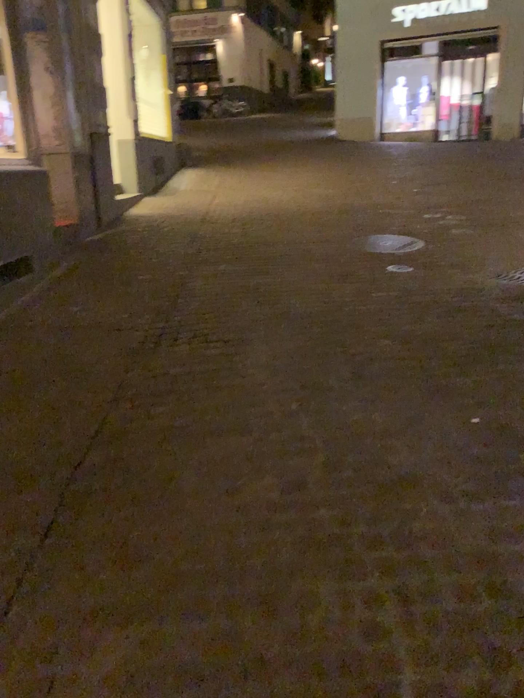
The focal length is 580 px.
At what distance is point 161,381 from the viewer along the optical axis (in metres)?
3.00

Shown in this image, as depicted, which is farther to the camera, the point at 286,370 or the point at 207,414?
the point at 286,370

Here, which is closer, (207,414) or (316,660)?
(316,660)

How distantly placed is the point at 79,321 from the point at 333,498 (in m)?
2.36

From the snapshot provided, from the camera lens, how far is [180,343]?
3.45 metres

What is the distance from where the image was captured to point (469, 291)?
4.14m

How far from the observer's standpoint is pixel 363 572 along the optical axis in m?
1.74

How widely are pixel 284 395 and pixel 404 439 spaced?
0.64m

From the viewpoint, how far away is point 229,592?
1.68 meters

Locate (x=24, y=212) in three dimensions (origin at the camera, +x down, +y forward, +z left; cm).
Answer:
(-101, 452, 185)

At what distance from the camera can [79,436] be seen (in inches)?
99.5

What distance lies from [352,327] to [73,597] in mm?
2350

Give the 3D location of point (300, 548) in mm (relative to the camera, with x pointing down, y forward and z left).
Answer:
(661, 1840, -126)

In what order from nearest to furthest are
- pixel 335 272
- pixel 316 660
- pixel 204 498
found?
pixel 316 660, pixel 204 498, pixel 335 272

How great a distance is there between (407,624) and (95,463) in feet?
4.40

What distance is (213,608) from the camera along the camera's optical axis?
1632 mm

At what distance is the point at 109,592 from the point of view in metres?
1.70

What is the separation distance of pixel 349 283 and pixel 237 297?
880 millimetres

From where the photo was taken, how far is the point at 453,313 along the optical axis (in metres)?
3.76

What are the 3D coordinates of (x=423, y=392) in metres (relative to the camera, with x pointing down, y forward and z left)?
(0.25, 2.79, -0.78)

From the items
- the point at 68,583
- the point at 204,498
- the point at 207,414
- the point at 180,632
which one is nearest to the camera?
the point at 180,632

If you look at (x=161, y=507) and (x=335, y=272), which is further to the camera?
(x=335, y=272)

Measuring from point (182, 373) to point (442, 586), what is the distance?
1769 mm
